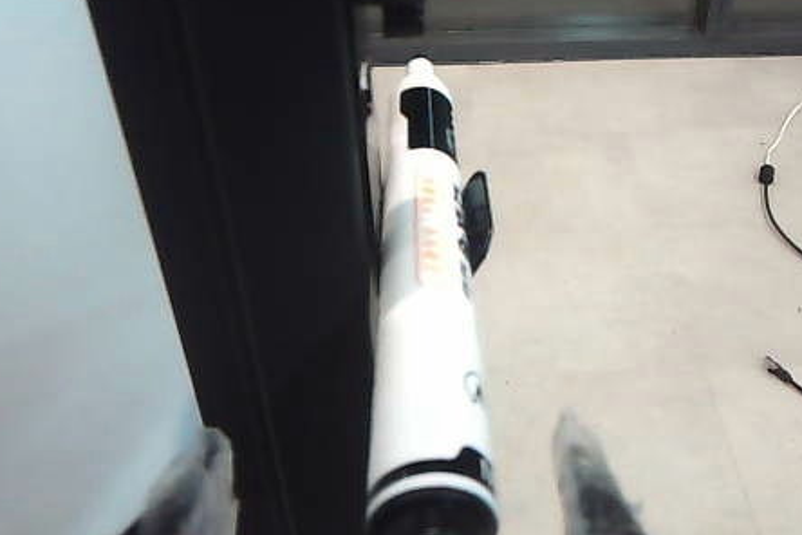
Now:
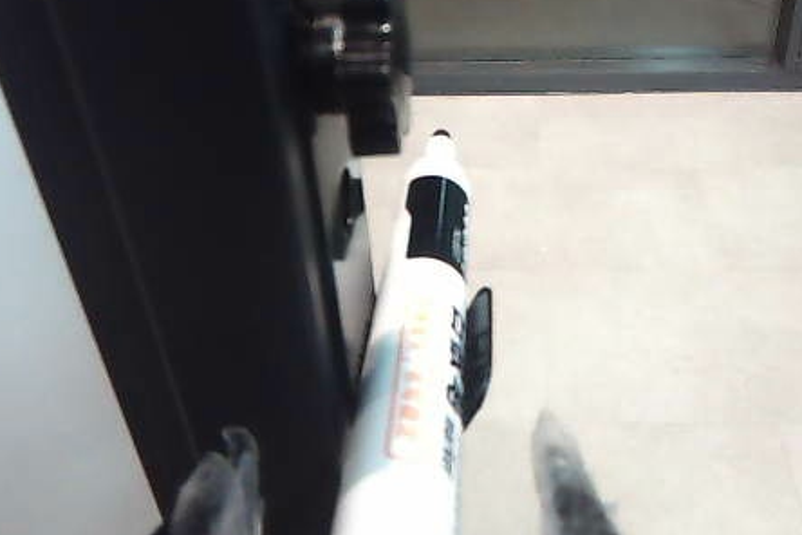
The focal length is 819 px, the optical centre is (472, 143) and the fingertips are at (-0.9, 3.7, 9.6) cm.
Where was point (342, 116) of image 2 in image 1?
[377, 6]
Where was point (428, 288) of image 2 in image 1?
[431, 169]
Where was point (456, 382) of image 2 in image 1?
[463, 238]
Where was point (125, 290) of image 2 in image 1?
[190, 163]
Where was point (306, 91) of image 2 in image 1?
out of view
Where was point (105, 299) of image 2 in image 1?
[163, 187]
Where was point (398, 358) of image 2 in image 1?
[414, 219]
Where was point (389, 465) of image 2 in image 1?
[422, 289]
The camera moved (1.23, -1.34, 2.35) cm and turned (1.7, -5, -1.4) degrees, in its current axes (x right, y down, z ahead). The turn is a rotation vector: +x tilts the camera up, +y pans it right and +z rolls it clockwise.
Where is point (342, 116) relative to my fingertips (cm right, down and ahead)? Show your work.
Match in image 1: (377, 6)
Lens distortion: small
Without the rotation = (377, 6) rotated by (-1.7, 5, 1.4) degrees = (452, 30)
Disparity in x = 452 - 342 = 110 px
Pixels from centre = 452 - 472 = -20 px
Depth = (focal length * move right - pixels from centre * move ahead) / disparity = (819 * 1.23 - (-20) * 2.35) / 110 = (1007.37 - (-47)) / 110 = 1054.37 / 110 = 9.6 cm
Right of the camera = (x - centre x) * depth / focal length = (342 - 472) * 9.6 / 819 = -1.5 cm
Down from the camera = (y - centre y) * depth / focal length = (116 - 143) * 9.6 / 819 = -0.3 cm
From the fingertips = (right, down, depth) - fingertips = (-1.5, -0.3, 9.6) - (-0.9, 3.7, 9.6) = (-0.6, -4.0, 0.0) cm
Would the fingertips close on that exact spot? no
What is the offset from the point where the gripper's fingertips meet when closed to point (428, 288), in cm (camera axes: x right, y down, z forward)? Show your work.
Match in image 1: (431, 169)
Lens distortion: small
Without the rotation = (431, 169) rotated by (-1.7, 5, 1.4) degrees = (502, 193)
Disparity in y = 193 - 288 = -95 px
Pixels from centre = 193 - 143 = 50 px
Depth = (focal length * move down - pixels from centre * move ahead) / disparity = (819 * (-1.34) - 50 * 2.35) / (-95) = (-1097.46 - 117.5) / (-95) = -1214.96 / (-95) = 12.8 cm
Right of the camera = (x - centre x) * depth / focal length = (428 - 472) * 12.8 / 819 = -0.7 cm
Down from the camera = (y - centre y) * depth / focal length = (288 - 143) * 12.8 / 819 = 2.3 cm
From the fingertips = (right, down, depth) - fingertips = (-0.7, 2.3, 12.8) - (-0.9, 3.7, 9.6) = (0.2, -1.4, 3.2) cm
Would the fingertips close on that exact spot? no
